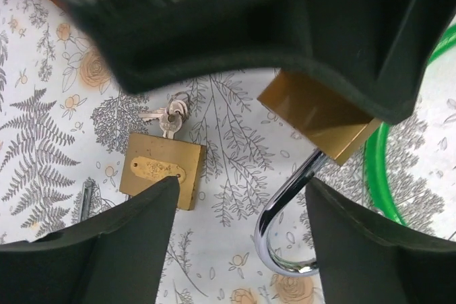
the floral cloth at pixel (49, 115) lateral side relative to the gripper = Left.
tool tip to the small key at pixel (170, 120) along axis = 8.3 centimetres.
the brass padlock at pixel (160, 157) L/R of the gripper = Left.
L/R of the small key at pixel (170, 120) w.r.t. gripper = Left.
